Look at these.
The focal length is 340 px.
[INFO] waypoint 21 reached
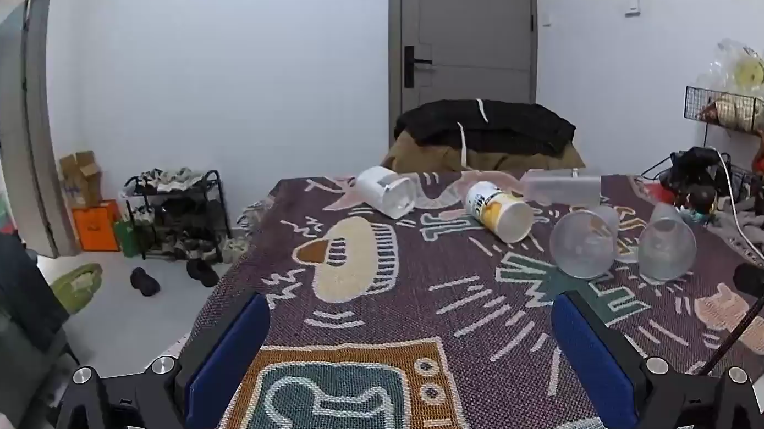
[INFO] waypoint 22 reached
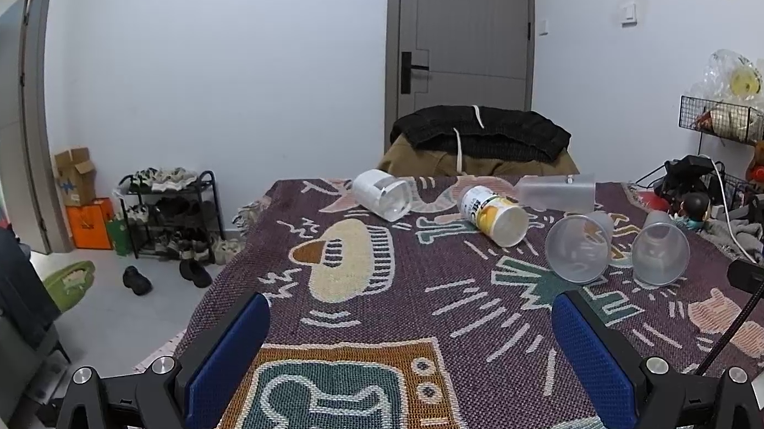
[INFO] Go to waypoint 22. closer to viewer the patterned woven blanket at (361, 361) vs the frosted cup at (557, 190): the patterned woven blanket
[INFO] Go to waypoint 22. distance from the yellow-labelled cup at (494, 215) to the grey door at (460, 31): 64.2 inches
